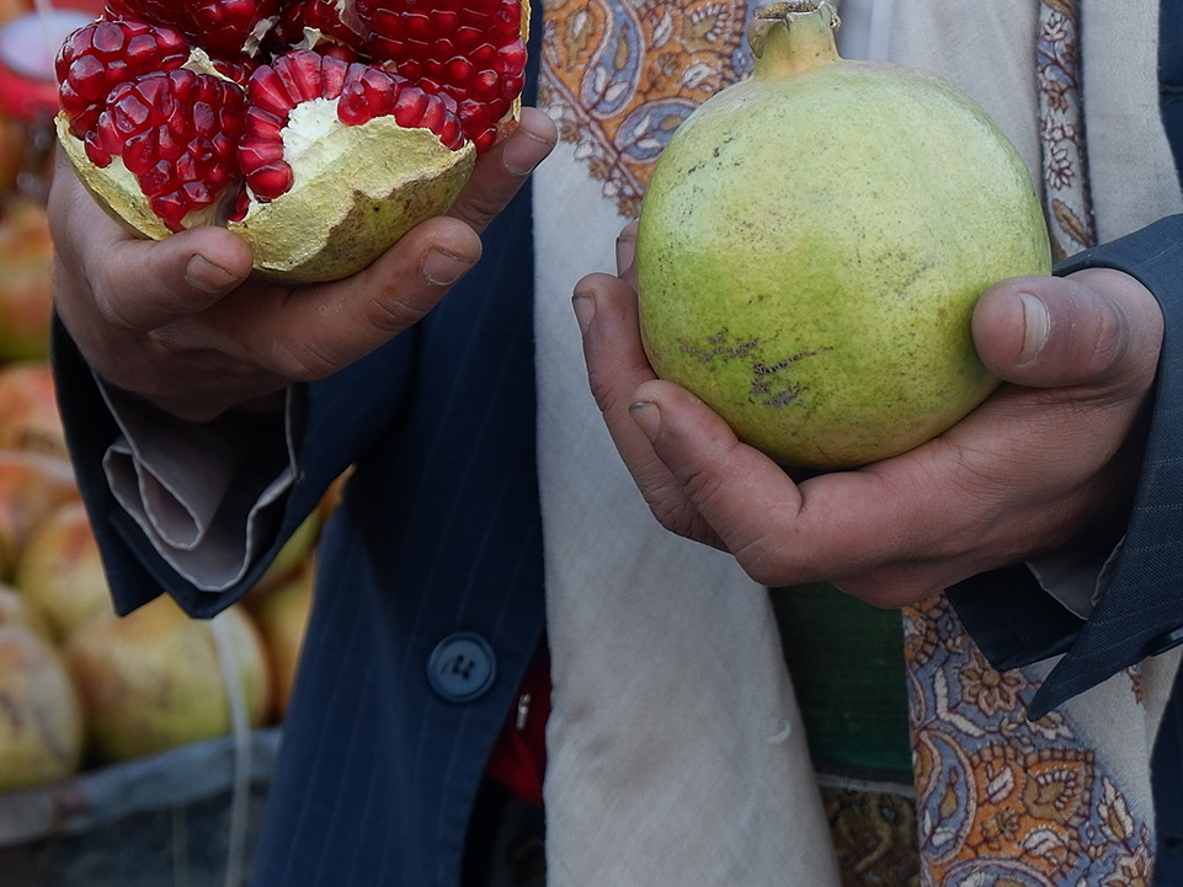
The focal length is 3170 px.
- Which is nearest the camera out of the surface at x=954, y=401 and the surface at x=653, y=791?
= surface at x=954, y=401
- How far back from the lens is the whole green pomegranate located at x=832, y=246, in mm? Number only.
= 740
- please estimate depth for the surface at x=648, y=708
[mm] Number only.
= 852
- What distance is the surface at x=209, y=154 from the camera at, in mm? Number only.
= 802
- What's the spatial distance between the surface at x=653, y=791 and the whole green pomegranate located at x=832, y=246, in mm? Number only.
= 187
